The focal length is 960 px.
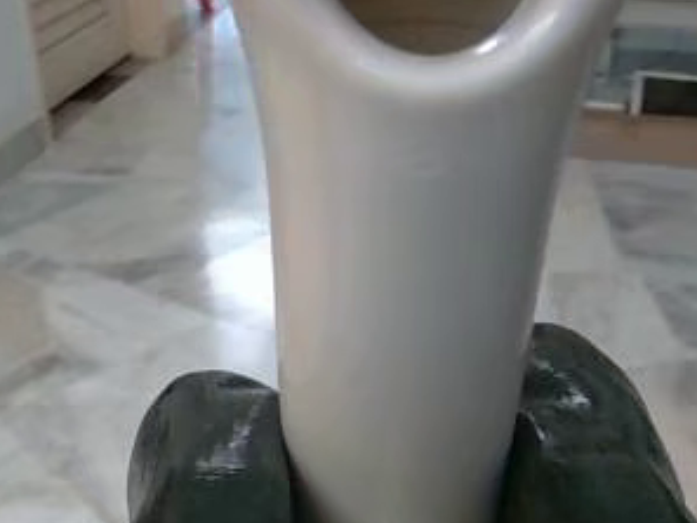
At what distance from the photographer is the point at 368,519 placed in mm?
79

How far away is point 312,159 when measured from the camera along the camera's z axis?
0.066 m

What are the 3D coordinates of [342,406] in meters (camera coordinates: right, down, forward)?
(-0.001, 0.012, 0.075)

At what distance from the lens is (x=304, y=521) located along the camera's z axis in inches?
3.18

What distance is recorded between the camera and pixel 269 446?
0.264 feet

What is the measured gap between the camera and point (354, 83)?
0.205 feet

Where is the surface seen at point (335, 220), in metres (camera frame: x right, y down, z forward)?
(-0.001, -0.003, 0.068)

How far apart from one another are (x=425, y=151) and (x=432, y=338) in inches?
0.58

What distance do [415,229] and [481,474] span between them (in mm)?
25

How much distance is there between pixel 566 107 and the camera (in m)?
0.067

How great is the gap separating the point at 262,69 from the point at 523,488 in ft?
0.135

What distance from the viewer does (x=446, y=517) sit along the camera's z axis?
8.1 centimetres

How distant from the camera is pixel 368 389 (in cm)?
7.3

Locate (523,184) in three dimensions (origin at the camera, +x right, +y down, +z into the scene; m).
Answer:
(0.012, -0.005, 0.068)

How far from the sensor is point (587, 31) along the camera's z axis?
6.4cm
